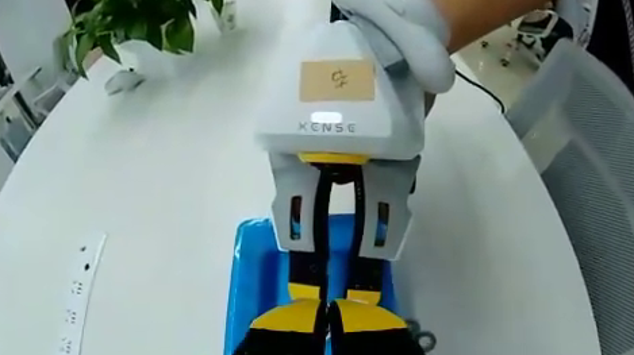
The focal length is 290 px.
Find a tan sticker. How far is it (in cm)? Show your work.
Location: (325, 78)
Opposite edges: (300, 81), (373, 79)
Size in pixels = √((373 − 300)² + (81 − 79)²) = 73 px
True size ≈ 2.5 cm
Distance from the camera = focal length × true size ÷ size in pixels = 290 × 2.5 ÷ 73 = 9.9 cm
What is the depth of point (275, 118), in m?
0.095
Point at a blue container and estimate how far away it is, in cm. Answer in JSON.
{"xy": [258, 274], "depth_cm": 24.4}
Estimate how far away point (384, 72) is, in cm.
9.5
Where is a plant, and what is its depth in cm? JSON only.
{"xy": [145, 2], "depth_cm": 36.1}
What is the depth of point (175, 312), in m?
0.229
